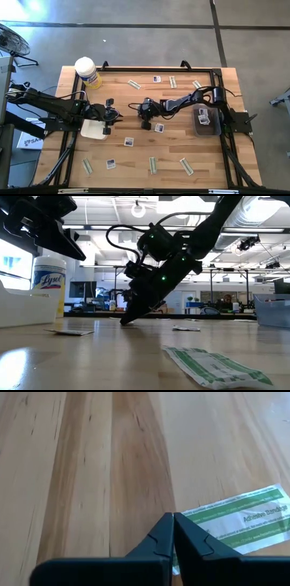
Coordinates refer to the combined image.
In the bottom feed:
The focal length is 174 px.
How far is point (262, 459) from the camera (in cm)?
12.1
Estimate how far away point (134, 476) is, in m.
0.12
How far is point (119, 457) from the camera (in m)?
0.12
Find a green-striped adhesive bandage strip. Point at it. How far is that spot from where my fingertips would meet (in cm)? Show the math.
Where the fingertips would meet: at (175, 519), depth ≈ 10.9 cm
Green-striped adhesive bandage strip: at (247, 520), depth ≈ 10.5 cm
Forward = object depth - fingertip depth = 10.5 - 10.9 = -0.4 cm
Right of the fingertips ≈ 4.3 cm
Down from the fingertips ≈ 0.0 cm
Straight-line distance = √(forward² + right² + down²) = √((-0.4)² + 4.3² + 0.0²) = 4.3 cm
